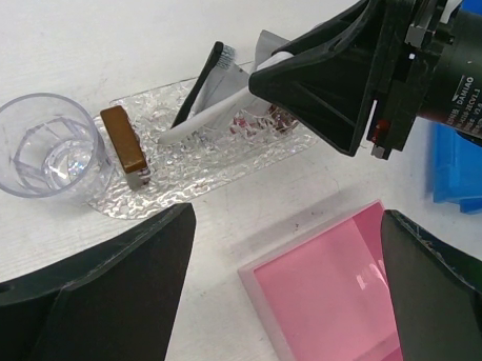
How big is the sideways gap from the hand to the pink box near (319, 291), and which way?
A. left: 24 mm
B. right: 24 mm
B
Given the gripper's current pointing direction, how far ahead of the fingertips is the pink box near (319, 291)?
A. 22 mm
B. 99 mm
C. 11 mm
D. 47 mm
B
